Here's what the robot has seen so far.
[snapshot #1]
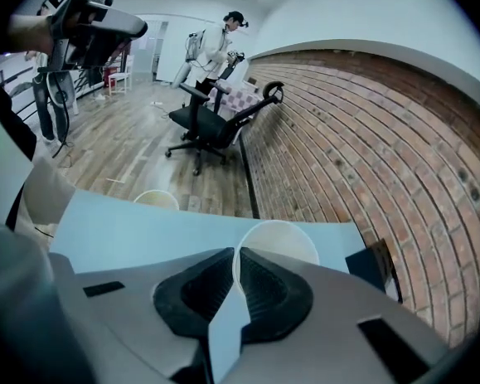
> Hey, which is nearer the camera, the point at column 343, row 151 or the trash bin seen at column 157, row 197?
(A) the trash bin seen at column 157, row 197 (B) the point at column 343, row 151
B
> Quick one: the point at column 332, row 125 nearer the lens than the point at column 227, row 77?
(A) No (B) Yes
B
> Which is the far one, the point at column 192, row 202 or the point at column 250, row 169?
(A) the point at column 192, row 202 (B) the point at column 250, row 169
B
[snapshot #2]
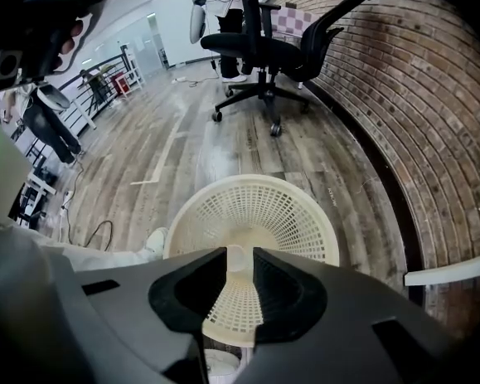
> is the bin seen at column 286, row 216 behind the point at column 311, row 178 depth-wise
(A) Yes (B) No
B
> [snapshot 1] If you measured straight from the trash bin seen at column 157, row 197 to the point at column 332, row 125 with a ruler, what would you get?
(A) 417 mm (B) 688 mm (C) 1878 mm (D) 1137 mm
D
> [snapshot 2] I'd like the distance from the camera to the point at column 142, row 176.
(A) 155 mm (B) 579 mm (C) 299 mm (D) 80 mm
B
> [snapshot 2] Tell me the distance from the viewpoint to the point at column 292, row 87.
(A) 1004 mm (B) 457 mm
A
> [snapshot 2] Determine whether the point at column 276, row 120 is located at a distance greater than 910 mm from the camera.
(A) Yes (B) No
B
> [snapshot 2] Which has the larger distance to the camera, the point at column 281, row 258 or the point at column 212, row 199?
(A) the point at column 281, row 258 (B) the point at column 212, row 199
B
